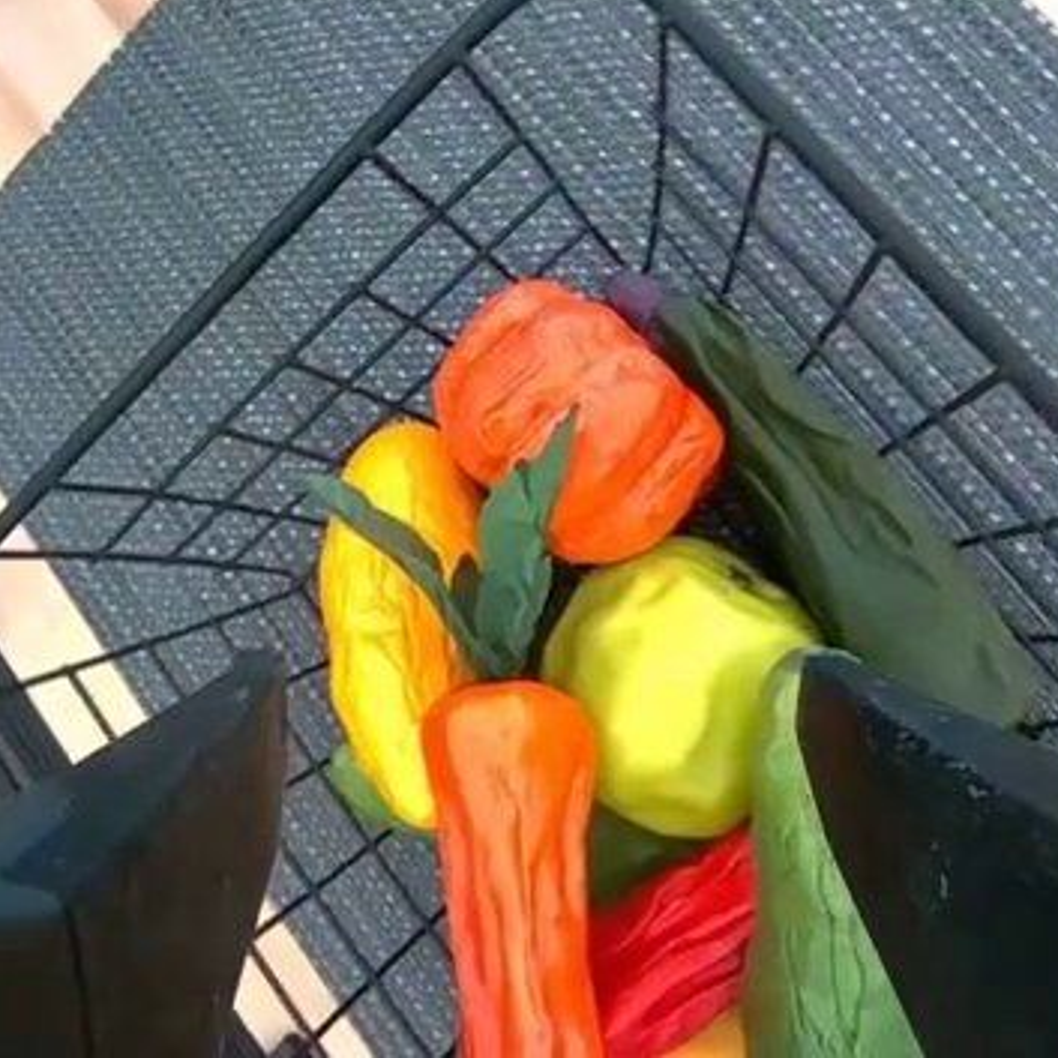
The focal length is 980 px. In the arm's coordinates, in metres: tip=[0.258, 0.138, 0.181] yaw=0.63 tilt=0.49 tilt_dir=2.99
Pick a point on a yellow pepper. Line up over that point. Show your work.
Yellow pepper: at (397, 666)
Spot straight below the gripper: (705, 590)
Error right in the image ~ -0.077 m
Error up in the image ~ -0.022 m
Image right, in the arm's axes = (cos(yaw), sin(yaw)) = (cos(0.63), sin(0.63)) = (0.808, 0.589)
Image up, in the arm's axes = (-sin(yaw), cos(yaw)) = (-0.589, 0.808)
Move = error right * image right + error up * image up = -0.077 * (0.808, 0.589) + (-0.022) * (-0.589, 0.808) = (-0.049, -0.063) m
Goal = tip + move = (0.258, 0.138) + (-0.049, -0.063) = (0.209, 0.075) m
Distance to move = sqrt((-0.049)**2 + (-0.063)**2) = 0.080 m
Already lined up (within 0.02 m)? 0.080 >= 0.02, so no
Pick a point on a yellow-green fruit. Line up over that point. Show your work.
Yellow-green fruit: at (675, 627)
Spot straight below the gripper: (705, 590)
Error right in the image ~ -0.006 m
Error up in the image ~ -0.009 m
Image right, in the arm's axes = (cos(yaw), sin(yaw)) = (cos(0.63), sin(0.63)) = (0.808, 0.589)
Image up, in the arm's axes = (-sin(yaw), cos(yaw)) = (-0.589, 0.808)
Move = error right * image right + error up * image up = -0.006 * (0.808, 0.589) + (-0.009) * (-0.589, 0.808) = (0.000, -0.011) m
Goal = tip + move = (0.258, 0.138) + (0.000, -0.011) = (0.258, 0.127) m
Distance to move = sqrt(0.000**2 + (-0.011)**2) = 0.011 m
Already lined up (within 0.02 m)? 0.011 < 0.02, so yes
